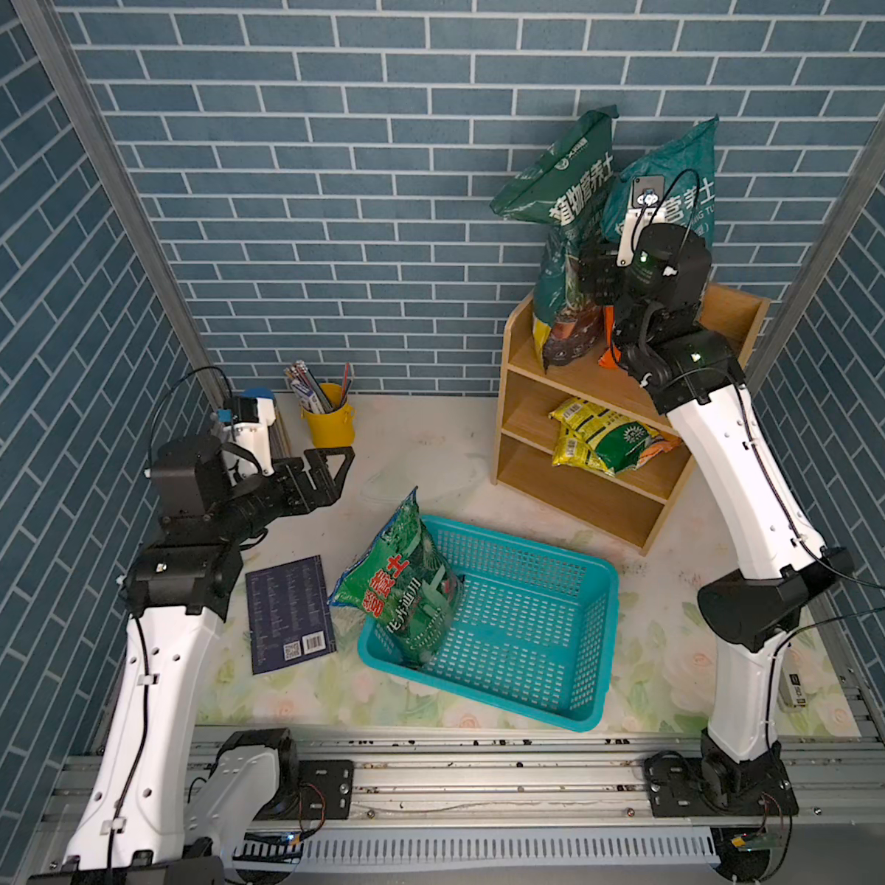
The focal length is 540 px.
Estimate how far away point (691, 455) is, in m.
0.538
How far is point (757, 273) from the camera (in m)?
1.023
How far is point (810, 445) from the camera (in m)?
1.030
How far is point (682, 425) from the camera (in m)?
0.527
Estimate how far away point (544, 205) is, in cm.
65.7
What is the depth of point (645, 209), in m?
0.550
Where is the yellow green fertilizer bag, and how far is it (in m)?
(588, 435), 0.886 m
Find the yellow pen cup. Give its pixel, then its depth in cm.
(330, 431), 111.0 cm
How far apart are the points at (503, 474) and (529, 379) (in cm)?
29.2
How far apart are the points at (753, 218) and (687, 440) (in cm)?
63.2
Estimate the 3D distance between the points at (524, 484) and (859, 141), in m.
0.775
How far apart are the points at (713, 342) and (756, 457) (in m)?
0.118
